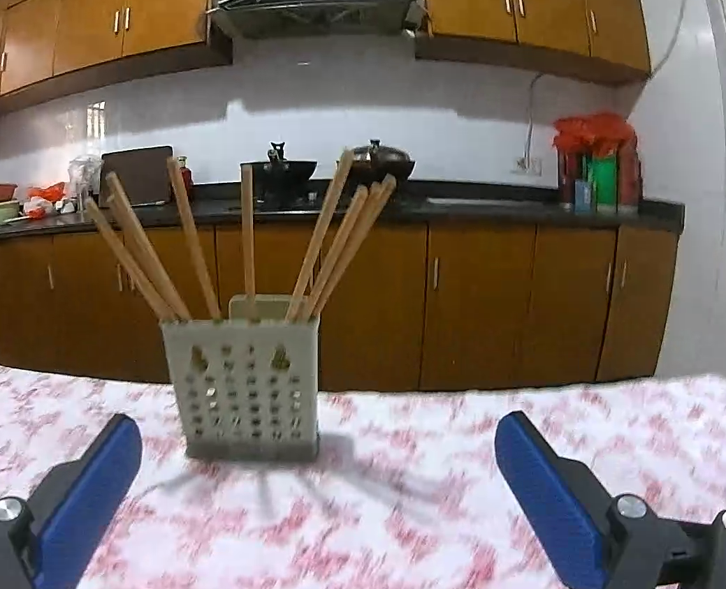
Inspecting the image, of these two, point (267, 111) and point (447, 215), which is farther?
point (267, 111)

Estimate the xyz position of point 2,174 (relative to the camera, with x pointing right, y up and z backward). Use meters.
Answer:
(-2.209, 0.773, -1.884)

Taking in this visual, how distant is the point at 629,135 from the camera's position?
1.732 metres

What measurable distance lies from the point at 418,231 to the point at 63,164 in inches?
77.71

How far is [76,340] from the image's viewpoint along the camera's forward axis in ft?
5.124

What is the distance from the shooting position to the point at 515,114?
1.929m

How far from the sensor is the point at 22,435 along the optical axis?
34.7 cm

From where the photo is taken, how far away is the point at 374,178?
5.428ft

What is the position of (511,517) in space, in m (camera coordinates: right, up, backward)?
(0.127, -0.183, -0.306)

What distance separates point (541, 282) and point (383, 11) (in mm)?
1281

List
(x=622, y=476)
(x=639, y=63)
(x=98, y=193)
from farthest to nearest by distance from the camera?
1. (x=98, y=193)
2. (x=639, y=63)
3. (x=622, y=476)

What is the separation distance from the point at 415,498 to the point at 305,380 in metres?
0.140

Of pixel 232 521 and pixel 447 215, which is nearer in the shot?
pixel 232 521

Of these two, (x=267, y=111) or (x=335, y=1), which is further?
(x=267, y=111)

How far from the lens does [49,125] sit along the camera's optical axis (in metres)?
1.844

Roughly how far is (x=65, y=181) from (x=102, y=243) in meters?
0.901

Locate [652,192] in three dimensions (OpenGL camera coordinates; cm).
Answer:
(141.6, 49.0, -169.0)

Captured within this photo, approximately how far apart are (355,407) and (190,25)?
172.1cm

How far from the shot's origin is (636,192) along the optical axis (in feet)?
5.770

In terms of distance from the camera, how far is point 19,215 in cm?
182.2

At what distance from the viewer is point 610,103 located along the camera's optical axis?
6.254 feet

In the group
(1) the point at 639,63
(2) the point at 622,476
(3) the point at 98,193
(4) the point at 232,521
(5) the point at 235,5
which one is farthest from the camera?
(3) the point at 98,193

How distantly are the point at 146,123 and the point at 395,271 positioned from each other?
1498 millimetres
